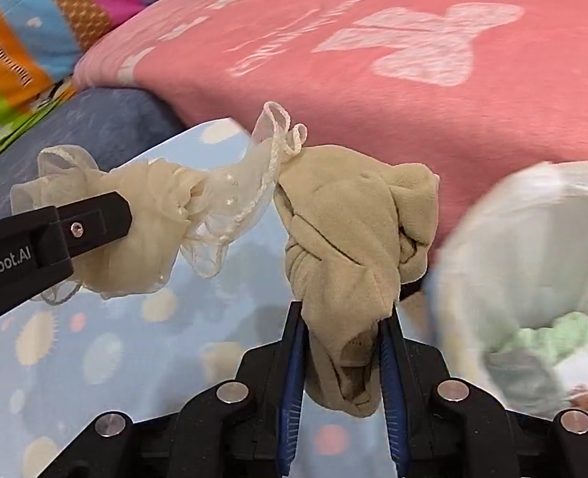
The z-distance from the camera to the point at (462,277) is 9.4in.
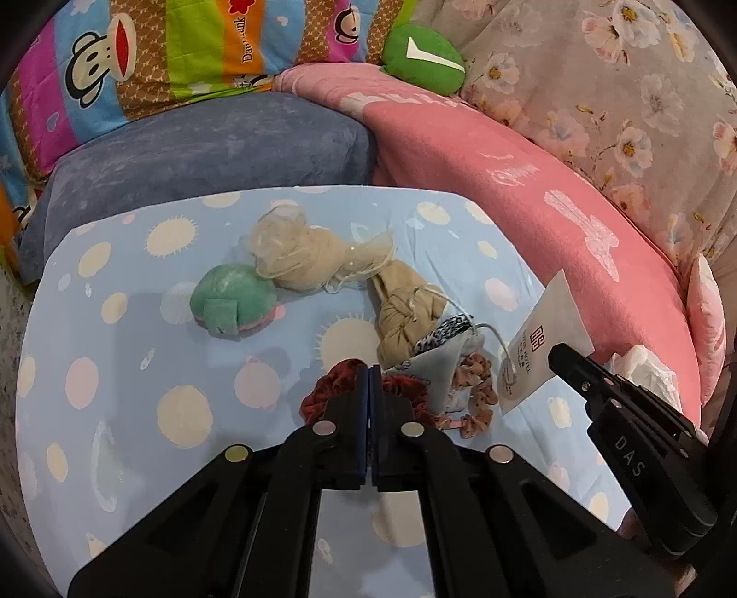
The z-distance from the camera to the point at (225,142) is 16.2in.
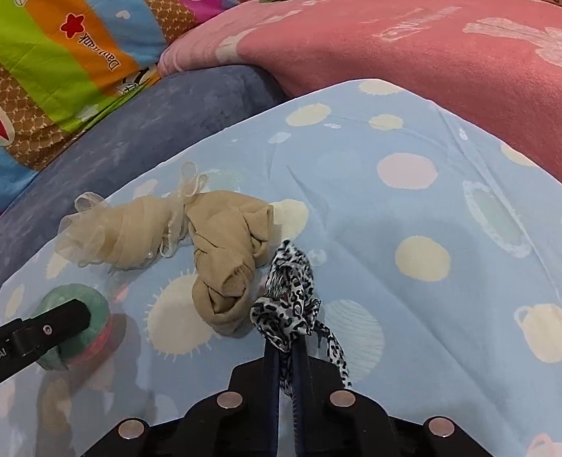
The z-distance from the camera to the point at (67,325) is 5.6in.
